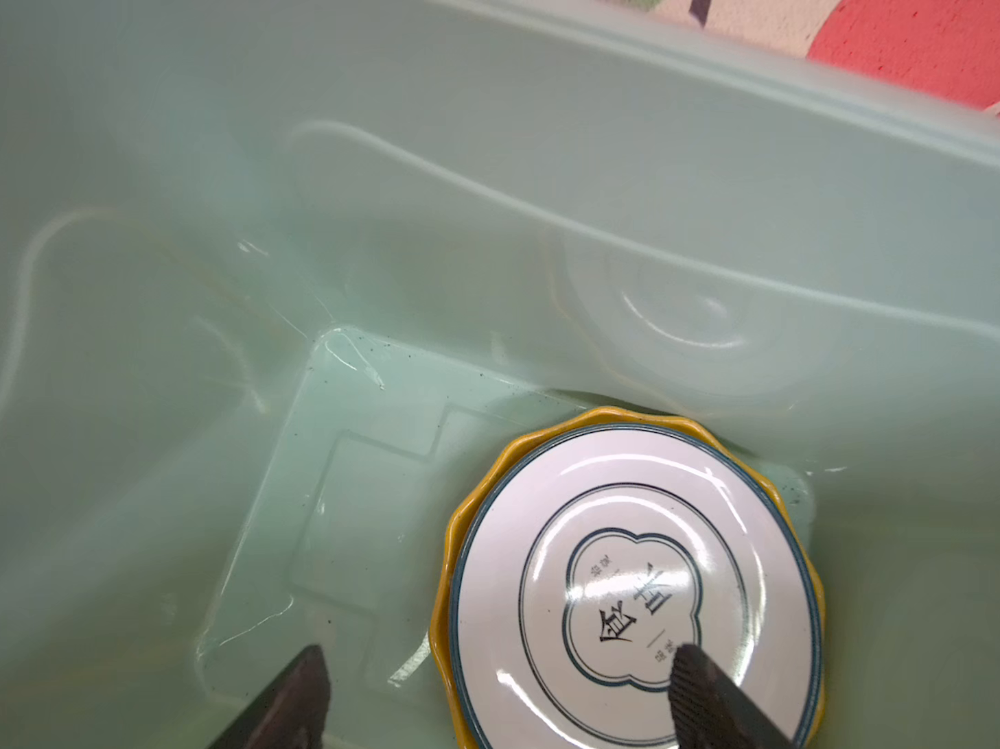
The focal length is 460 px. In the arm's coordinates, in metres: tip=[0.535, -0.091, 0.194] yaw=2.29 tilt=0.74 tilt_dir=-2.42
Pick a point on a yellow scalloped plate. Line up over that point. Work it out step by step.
Yellow scalloped plate: pixel (449, 570)
Going straight down, the gripper lands at: (496, 594)
Offset right in the picture ≈ -0.023 m
Offset up in the picture ≈ 0.011 m
Picture right, in the arm's axes = (cos(yaw), sin(yaw)) = (cos(2.29), sin(2.29)) = (-0.659, 0.752)
Picture up, in the arm's axes = (-sin(yaw), cos(yaw)) = (-0.752, -0.659)
Move = offset right × picture right + offset up × picture up = -0.023 × (-0.659, 0.752) + 0.011 × (-0.752, -0.659) = (0.007, -0.025) m
New position = tip + move = (0.535, -0.091) + (0.007, -0.025) = (0.542, -0.116) m
Distance to move = √(0.007² + (-0.025)²) = 0.026 m
Lined up to begin with (within 0.02 m)? 0.026 ≥ 0.02, so no
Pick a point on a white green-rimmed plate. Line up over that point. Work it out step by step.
White green-rimmed plate: pixel (634, 605)
Going straight down, the gripper lands at: (496, 594)
Offset right in the picture ≈ 0.071 m
Offset up in the picture ≈ -0.006 m
Picture right, in the arm's axes = (cos(yaw), sin(yaw)) = (cos(2.29), sin(2.29)) = (-0.659, 0.752)
Picture up, in the arm's axes = (-sin(yaw), cos(yaw)) = (-0.752, -0.659)
Move = offset right × picture right + offset up × picture up = 0.071 × (-0.659, 0.752) + (-0.006) × (-0.752, -0.659) = (-0.042, 0.057) m
New position = tip + move = (0.535, -0.091) + (-0.042, 0.057) = (0.493, -0.034) m
Distance to move = √((-0.042)² + 0.057²) = 0.071 m
Lined up to begin with (within 0.02 m)? 0.071 ≥ 0.02, so no
